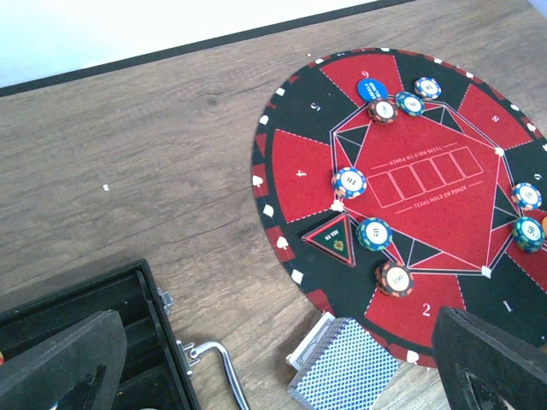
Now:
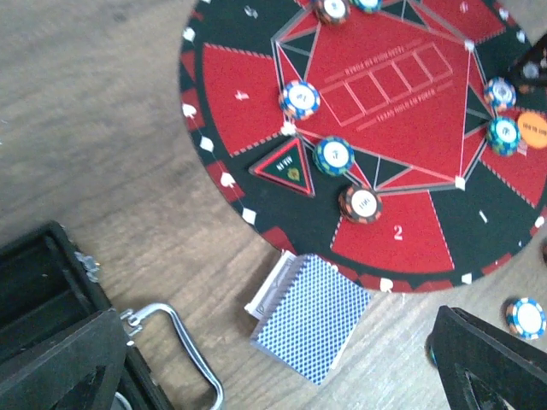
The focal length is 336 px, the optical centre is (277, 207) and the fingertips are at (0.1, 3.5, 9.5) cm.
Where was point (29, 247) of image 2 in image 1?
[122, 277]
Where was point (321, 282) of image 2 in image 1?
[356, 344]
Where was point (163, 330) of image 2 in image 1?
[213, 367]
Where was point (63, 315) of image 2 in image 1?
[137, 339]
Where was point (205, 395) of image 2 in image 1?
out of view
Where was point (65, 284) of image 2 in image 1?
[146, 312]
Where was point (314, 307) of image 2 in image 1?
[348, 366]
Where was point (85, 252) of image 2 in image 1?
[159, 288]
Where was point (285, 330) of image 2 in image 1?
[321, 383]
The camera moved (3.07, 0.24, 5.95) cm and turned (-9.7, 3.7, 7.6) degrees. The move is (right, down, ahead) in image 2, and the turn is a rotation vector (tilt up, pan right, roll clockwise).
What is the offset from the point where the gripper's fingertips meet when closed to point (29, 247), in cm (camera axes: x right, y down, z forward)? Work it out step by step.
In image 1: (122, 277)
Lens distortion: small
Without the rotation = (122, 277) rotated by (9.7, -3.7, -7.6) degrees = (106, 242)
Parallax in x = 106 − 29 = 77 px
Pixels from centre = 106 − 277 = -171 px
Depth = (focal length × move right − pixels from centre × move ahead) / parallax = (336 × 3.07 − (-171) × 5.95) / 77 = (1031.52 − (-1017.45)) / 77 = 2048.97 / 77 = 26.6 cm
Right of the camera ≈ -19.9 cm
Down from the camera ≈ 3.2 cm
From the fingertips = (right, down, depth) − fingertips = (-19.9, 3.2, 26.6) − (0.1, 3.5, 9.5) = (-20.0, -0.3, 17.1) cm
Between the fingers? no
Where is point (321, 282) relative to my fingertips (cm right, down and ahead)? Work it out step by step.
In image 1: (356, 344)
Lens distortion: small
Without the rotation = (356, 344) rotated by (9.7, -3.7, -7.6) degrees = (343, 271)
Parallax in x = 343 − 321 = 22 px
Pixels from centre = 343 − 277 = 66 px
Depth = (focal length × move right − pixels from centre × move ahead) / parallax = (336 × 3.07 − 66 × 5.95) / 22 = (1031.52 − 392.7) / 22 = 638.82 / 22 = 29.0 cm
Right of the camera = (x − centre x) × depth / focal length = (321 − 277) × 29.0 / 336 = 3.8 cm
Down from the camera = (y − centre y) × depth / focal length = (282 − 207) × 29.0 / 336 = 6.5 cm
From the fingertips = (right, down, depth) − fingertips = (3.8, 6.5, 29.0) − (0.1, 3.5, 9.5) = (3.7, 3.0, 19.5) cm
Between the fingers? no
